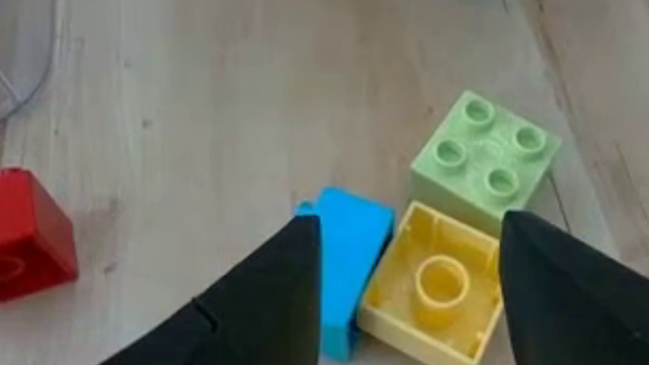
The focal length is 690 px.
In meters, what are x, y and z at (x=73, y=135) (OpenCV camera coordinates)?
(-0.080, -0.015, 0.222)

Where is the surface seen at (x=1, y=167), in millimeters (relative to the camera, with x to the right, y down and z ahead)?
(-100, -5, 217)

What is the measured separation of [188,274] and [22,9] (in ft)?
0.405

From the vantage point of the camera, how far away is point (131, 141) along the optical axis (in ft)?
0.723

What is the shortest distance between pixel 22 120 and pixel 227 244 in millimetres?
83

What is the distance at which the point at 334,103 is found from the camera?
0.734 ft

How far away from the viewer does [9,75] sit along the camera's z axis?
234 mm

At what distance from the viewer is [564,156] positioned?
0.691 ft

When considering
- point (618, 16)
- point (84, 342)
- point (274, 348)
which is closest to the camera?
point (274, 348)

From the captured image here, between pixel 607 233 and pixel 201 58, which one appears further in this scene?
pixel 201 58

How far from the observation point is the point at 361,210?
0.561ft

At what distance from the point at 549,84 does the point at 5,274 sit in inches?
6.74

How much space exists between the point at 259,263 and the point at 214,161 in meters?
0.131

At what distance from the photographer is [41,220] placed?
180 mm

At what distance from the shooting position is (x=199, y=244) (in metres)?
0.202

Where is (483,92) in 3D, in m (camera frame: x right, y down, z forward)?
(0.052, -0.030, 0.224)

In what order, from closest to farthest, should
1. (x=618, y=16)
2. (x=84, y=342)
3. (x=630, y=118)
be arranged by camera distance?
(x=84, y=342) → (x=630, y=118) → (x=618, y=16)

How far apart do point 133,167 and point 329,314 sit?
0.292 ft

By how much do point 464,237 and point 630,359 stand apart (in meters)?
0.111

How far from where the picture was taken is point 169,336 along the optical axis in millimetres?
69

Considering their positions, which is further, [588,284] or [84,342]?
[84,342]

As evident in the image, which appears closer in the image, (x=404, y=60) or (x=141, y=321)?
(x=141, y=321)

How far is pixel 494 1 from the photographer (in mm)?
242
